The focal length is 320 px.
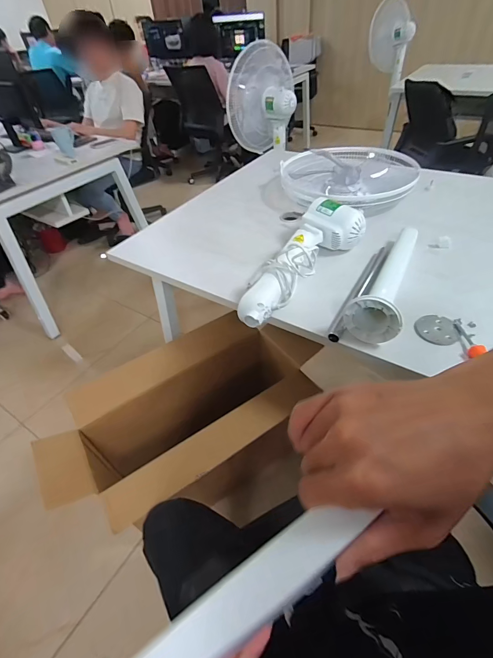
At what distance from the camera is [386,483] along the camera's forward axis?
154 millimetres

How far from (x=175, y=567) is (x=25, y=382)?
66.57 inches

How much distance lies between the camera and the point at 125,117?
2.39 meters

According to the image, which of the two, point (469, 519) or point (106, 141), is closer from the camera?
point (469, 519)

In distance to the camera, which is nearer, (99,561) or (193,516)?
(193,516)

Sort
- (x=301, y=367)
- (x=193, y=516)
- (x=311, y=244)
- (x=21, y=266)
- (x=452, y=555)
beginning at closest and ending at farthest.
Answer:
(x=452, y=555), (x=193, y=516), (x=311, y=244), (x=301, y=367), (x=21, y=266)

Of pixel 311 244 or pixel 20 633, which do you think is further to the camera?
pixel 20 633

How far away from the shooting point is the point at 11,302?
213.7 cm

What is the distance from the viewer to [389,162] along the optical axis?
123.1 cm

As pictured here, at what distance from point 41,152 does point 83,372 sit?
1.34 meters

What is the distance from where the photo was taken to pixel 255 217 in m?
1.14

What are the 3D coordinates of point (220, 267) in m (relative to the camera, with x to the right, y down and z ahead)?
(-0.093, -0.217, 1.149)

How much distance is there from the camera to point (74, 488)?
0.75 metres

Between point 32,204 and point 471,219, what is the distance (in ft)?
6.44

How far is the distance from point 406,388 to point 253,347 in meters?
0.99

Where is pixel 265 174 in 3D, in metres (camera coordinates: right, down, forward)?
(0.078, -0.636, 1.347)

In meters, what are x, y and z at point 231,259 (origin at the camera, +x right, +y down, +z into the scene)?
(-0.054, -0.243, 1.133)

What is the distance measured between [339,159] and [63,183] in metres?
1.45

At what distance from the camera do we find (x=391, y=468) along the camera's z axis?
158 millimetres

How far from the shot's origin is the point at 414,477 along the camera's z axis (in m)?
0.16

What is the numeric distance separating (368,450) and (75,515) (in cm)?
135.9

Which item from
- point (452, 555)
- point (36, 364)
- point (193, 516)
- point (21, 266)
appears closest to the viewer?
point (452, 555)

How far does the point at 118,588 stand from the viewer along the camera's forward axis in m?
1.05
